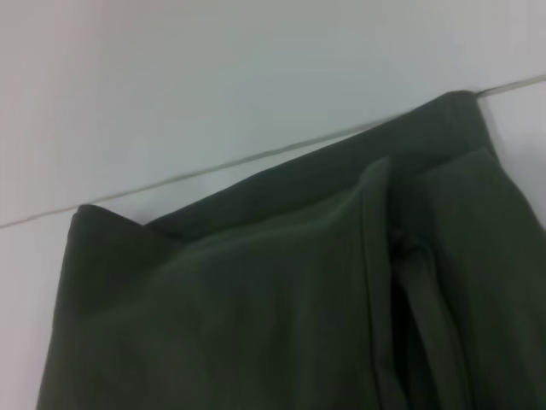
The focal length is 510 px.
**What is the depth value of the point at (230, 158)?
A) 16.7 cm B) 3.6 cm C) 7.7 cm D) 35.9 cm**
D

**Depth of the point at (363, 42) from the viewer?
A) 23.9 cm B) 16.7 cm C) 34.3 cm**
C

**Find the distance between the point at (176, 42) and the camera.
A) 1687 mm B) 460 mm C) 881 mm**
B

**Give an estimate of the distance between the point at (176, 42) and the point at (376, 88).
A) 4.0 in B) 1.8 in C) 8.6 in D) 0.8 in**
C

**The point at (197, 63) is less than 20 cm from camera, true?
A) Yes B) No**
B

